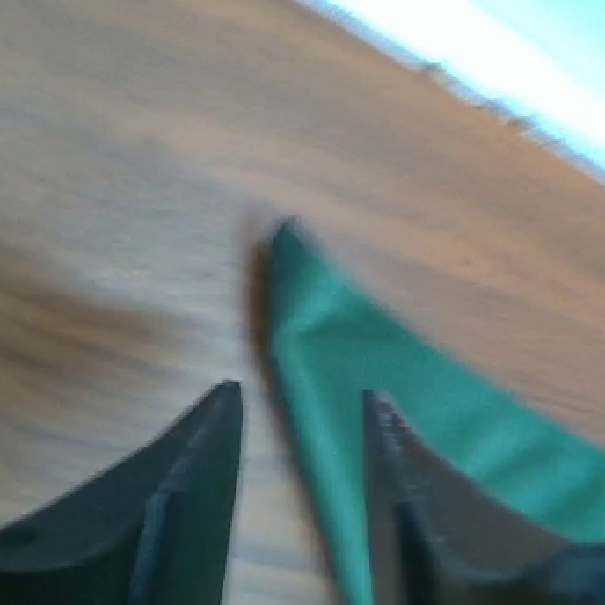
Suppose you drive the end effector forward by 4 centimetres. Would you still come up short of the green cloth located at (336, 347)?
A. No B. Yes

B

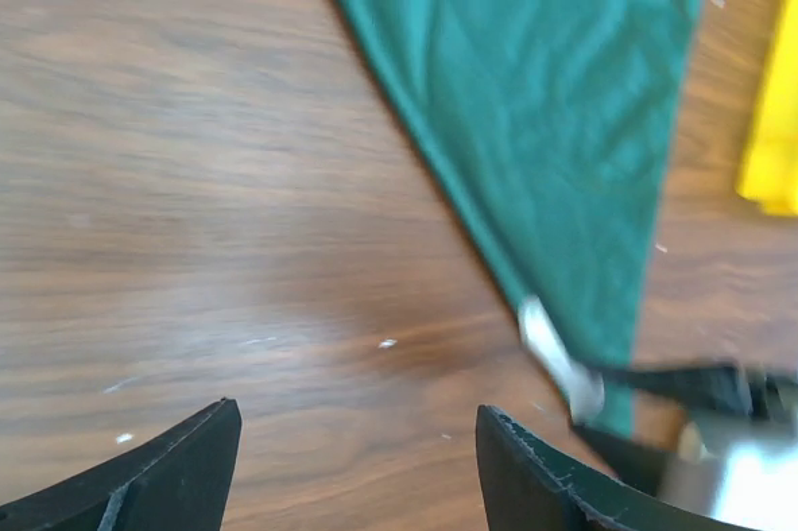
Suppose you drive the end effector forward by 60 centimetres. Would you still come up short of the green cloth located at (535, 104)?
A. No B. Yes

A

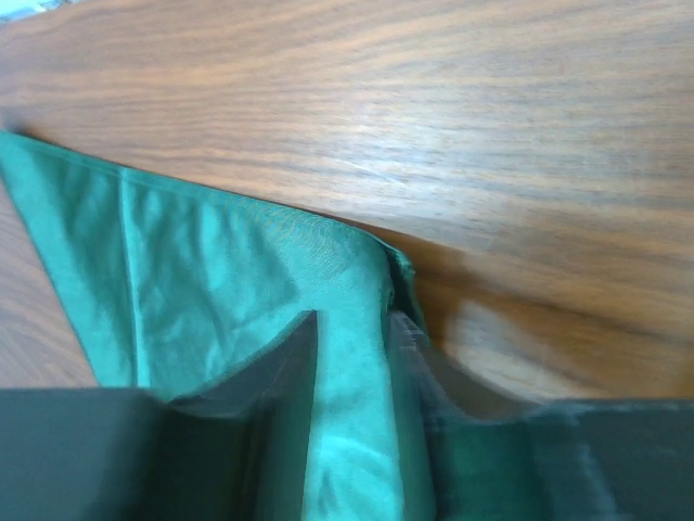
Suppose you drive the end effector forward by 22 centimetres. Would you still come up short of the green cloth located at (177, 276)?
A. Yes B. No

B

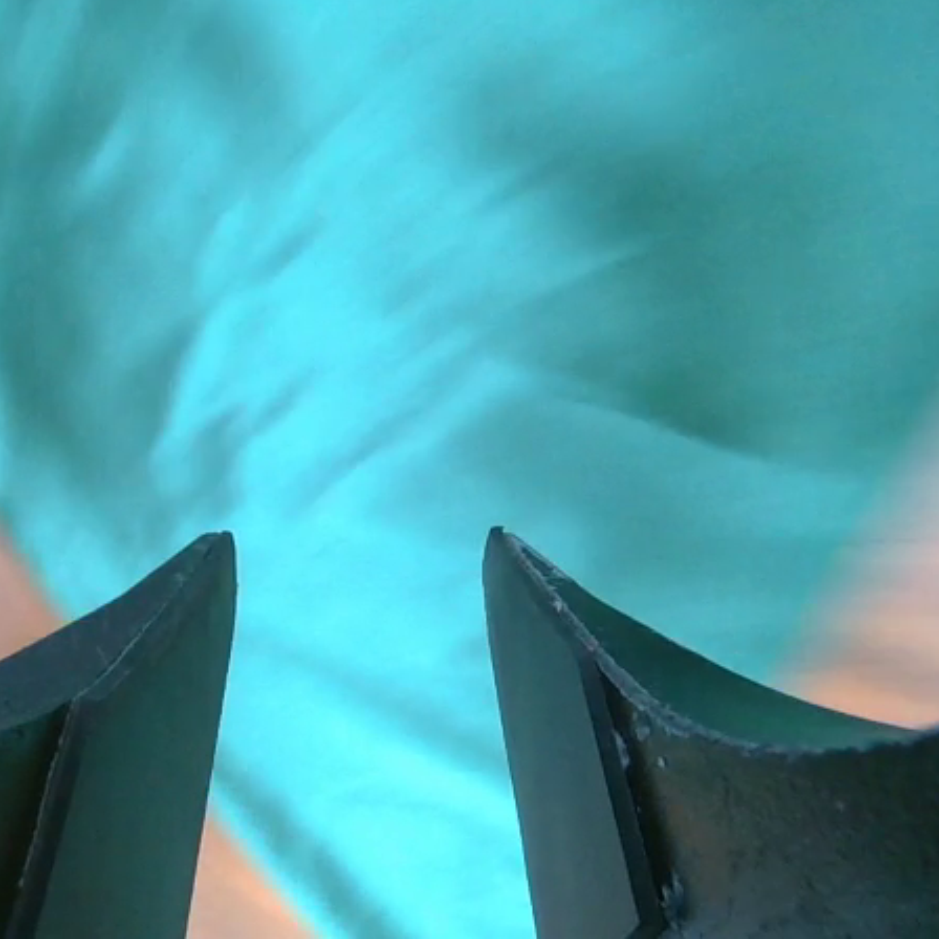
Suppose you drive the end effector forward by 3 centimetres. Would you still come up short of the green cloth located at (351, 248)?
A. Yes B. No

A

